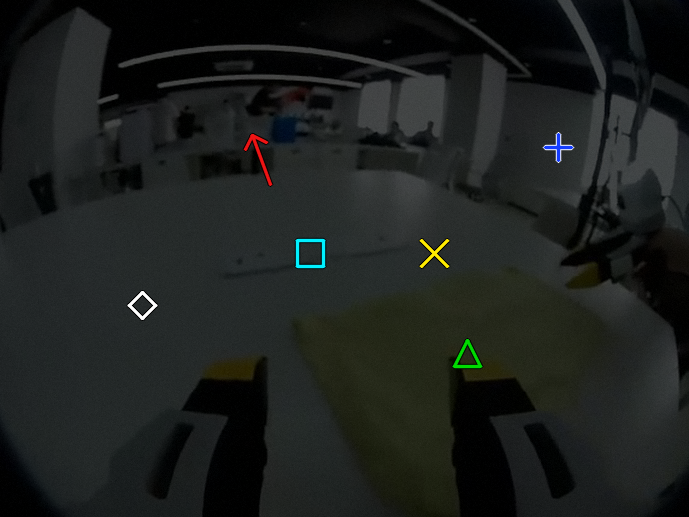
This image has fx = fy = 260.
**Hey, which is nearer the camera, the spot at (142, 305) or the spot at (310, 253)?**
The spot at (142, 305)

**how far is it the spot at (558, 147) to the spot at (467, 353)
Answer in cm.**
Approx. 462.7 cm

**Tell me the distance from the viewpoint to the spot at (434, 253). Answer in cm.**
Approx. 39.2 cm

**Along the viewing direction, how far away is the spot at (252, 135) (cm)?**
Approx. 191.0 cm

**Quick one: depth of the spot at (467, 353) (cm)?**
Approx. 20.7 cm

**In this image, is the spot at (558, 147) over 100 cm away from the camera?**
Yep

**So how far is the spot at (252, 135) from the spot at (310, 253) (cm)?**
Approx. 201.1 cm

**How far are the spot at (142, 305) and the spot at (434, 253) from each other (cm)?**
Approx. 41.5 cm

